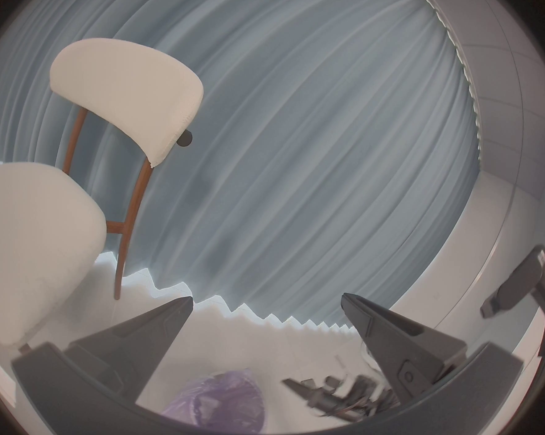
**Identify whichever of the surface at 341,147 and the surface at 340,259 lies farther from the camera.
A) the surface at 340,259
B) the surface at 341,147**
A

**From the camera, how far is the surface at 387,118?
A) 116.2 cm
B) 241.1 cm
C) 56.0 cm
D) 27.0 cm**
C

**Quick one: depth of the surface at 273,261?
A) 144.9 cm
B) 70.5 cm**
B

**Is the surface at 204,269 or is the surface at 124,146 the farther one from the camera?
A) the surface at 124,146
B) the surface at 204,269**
B

